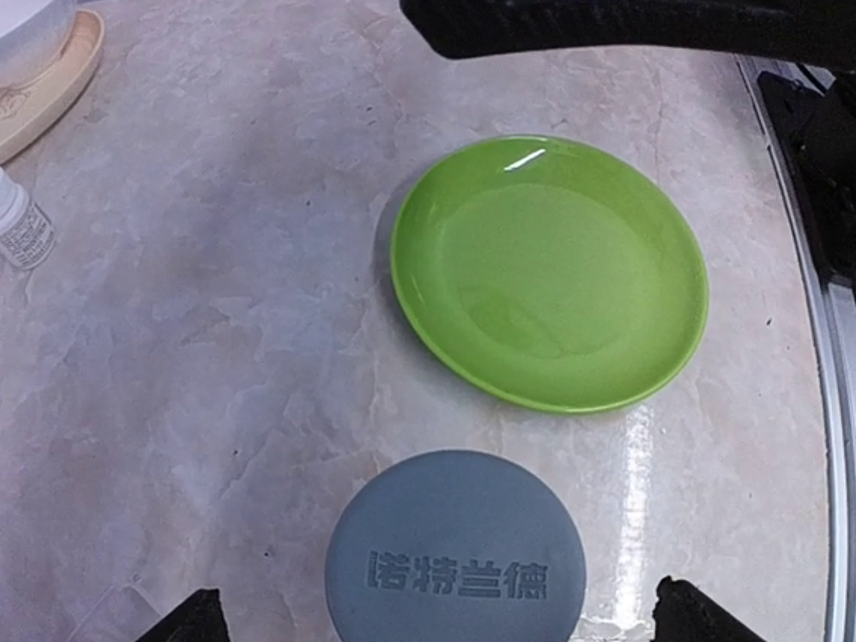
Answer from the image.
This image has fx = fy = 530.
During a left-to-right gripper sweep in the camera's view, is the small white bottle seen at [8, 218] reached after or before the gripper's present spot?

Before

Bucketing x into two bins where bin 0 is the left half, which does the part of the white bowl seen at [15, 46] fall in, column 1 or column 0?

Column 0

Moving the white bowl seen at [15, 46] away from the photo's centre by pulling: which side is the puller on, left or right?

Left

